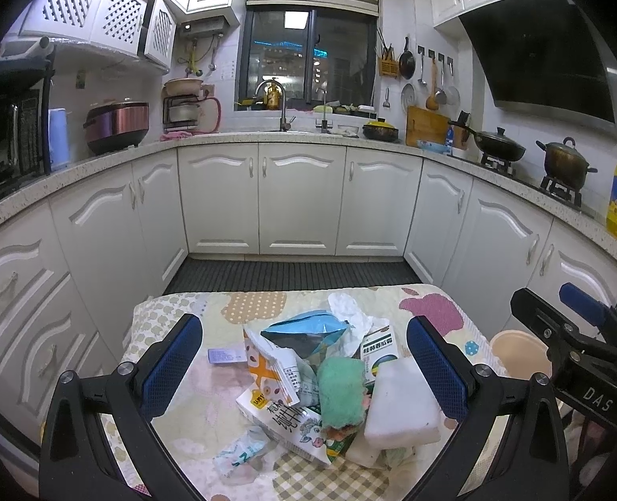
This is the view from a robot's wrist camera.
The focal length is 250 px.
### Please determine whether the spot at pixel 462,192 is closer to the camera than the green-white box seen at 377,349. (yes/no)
No

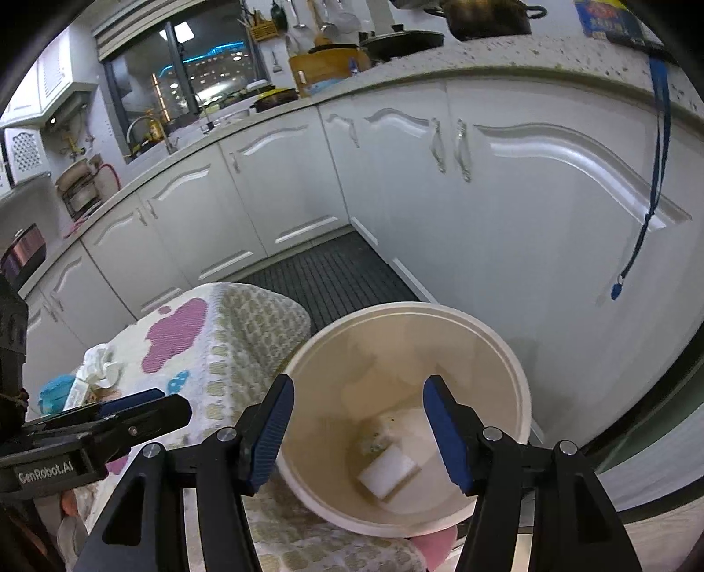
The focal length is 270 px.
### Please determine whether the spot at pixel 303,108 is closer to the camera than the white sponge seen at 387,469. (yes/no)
No

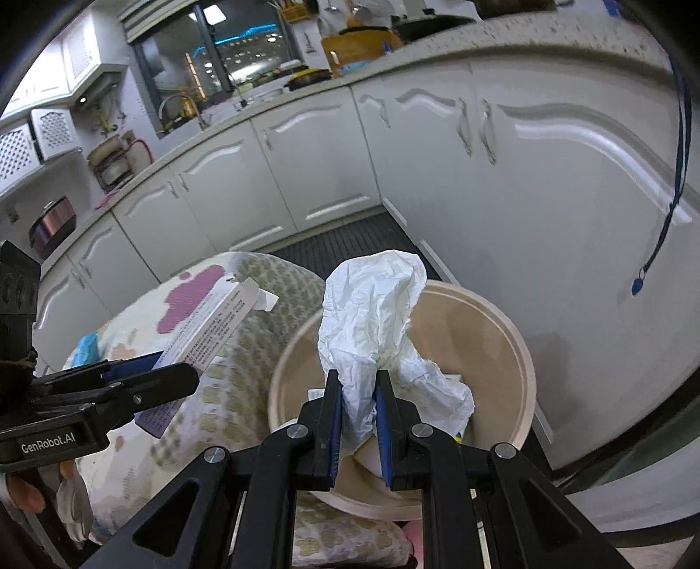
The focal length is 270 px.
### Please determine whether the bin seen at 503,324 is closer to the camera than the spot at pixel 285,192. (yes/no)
Yes

